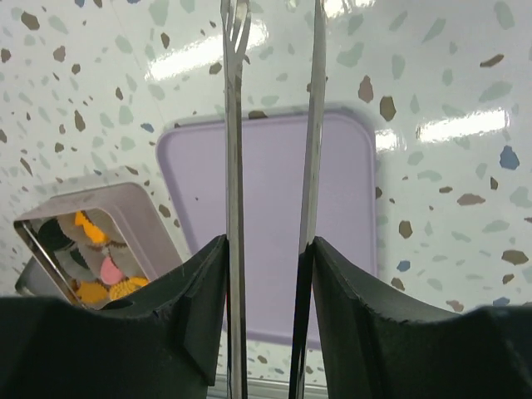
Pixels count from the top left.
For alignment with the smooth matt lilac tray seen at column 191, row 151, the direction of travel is left.
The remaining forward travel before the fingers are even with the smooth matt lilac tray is 178 mm.
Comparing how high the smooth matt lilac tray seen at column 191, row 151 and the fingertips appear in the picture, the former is higher.
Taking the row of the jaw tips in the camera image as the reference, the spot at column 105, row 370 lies below it.
